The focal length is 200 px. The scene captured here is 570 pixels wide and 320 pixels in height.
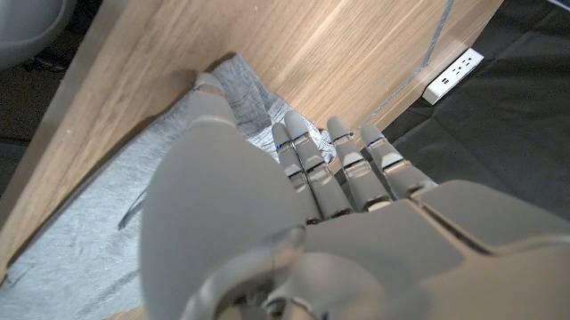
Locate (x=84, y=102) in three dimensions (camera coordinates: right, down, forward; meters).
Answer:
(-0.109, -0.033, 0.106)

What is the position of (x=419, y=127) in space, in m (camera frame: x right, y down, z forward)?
(0.450, -0.130, 0.661)

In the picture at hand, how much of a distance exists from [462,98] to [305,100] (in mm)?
662

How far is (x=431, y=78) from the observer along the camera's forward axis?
0.577 meters

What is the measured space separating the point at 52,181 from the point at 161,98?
8.5 centimetres

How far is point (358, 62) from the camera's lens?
251mm

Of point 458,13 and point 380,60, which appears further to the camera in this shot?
point 458,13

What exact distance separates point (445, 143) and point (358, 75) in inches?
21.11

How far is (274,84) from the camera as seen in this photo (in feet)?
0.612

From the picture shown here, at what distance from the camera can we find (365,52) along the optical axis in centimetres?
24.4

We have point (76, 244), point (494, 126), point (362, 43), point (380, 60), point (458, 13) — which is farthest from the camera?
point (494, 126)

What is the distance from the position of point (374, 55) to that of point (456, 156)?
21.60 inches

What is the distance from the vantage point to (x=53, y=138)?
0.362 feet

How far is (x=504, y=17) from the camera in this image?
0.573m

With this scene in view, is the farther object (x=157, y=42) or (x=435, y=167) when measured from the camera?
(x=435, y=167)

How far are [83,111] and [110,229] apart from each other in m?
0.113

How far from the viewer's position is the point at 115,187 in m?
0.148

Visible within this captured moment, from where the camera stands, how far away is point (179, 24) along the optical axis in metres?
0.107

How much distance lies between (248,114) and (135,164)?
3.55 inches

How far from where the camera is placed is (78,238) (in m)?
0.163

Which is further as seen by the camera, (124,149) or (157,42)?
(124,149)

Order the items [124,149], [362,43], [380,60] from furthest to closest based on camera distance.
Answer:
[380,60] → [362,43] → [124,149]

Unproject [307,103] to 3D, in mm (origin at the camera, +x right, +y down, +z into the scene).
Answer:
(28, -77, 251)
